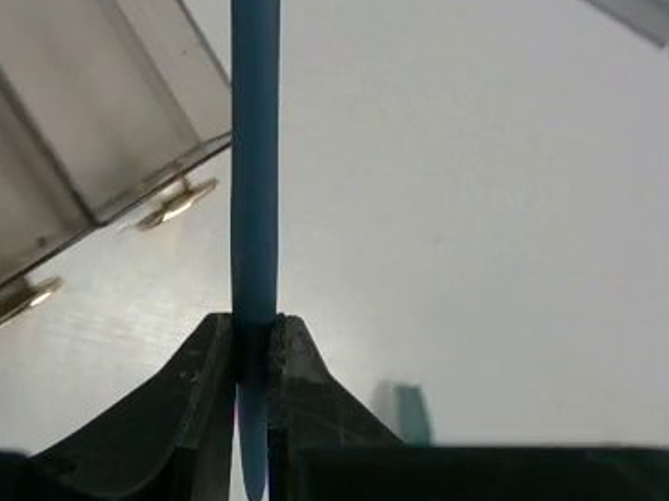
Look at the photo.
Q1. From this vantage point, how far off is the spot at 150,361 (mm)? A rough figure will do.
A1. About 334 mm from the camera.

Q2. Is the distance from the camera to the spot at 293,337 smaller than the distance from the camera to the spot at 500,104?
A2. yes

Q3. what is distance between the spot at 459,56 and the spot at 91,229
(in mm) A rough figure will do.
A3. About 234 mm.

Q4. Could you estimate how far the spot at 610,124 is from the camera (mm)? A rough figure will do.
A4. It's about 481 mm away.

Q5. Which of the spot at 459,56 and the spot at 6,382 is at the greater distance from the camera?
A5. It would be the spot at 459,56.

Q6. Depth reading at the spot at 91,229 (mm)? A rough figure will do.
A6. It's roughly 321 mm from the lens.

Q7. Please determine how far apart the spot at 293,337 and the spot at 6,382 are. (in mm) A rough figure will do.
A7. That's roughly 227 mm.

